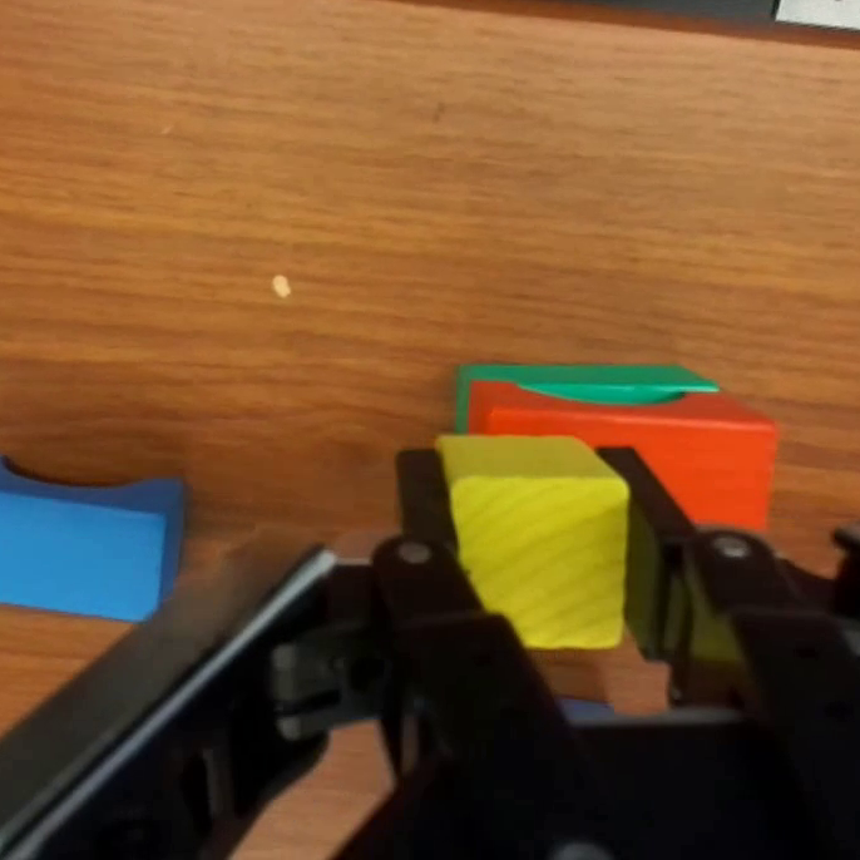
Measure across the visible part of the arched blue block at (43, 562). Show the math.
True span ≈ 3.1 cm
Endpoints: (37, 607), (54, 484)
Apparent span = √((54 − 37)² + (607 − 484)²) = 124 px
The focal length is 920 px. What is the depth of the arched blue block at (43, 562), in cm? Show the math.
Distance = focal length × true span ÷ apparent span = 920 × 3.1 ÷ 124 = 23.0 cm
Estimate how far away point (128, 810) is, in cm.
8.3
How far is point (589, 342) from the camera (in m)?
0.241
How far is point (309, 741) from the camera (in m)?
0.121
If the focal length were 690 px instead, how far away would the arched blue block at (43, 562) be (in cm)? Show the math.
Distance = focal length × true span ÷ apparent span = 690 × 3.1 ÷ 124 = 17.2 cm
